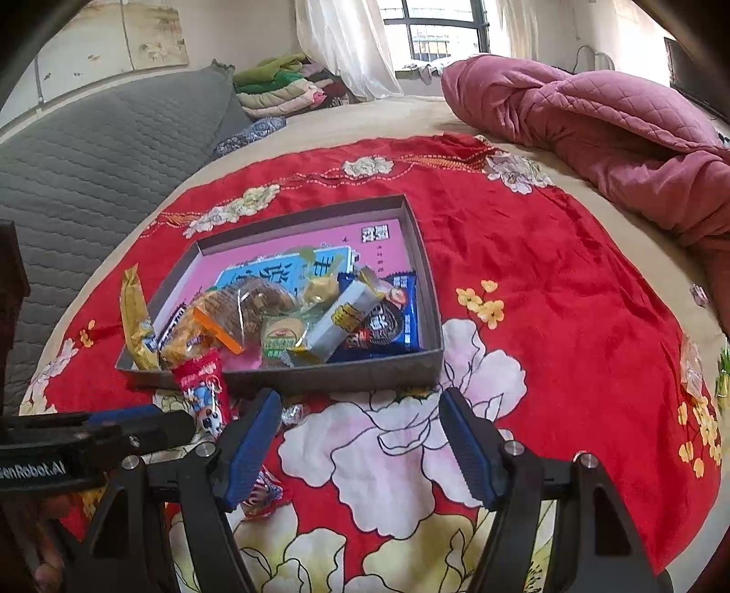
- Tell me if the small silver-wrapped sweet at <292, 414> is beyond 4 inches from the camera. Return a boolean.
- True
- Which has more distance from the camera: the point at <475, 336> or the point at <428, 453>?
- The point at <475, 336>
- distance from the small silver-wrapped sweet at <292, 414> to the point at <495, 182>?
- About 16.5 inches
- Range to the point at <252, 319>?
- About 8.2 inches
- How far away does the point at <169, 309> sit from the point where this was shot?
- About 11.3 inches
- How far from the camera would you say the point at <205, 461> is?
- About 2.6 inches
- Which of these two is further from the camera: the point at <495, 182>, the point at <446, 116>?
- The point at <446, 116>
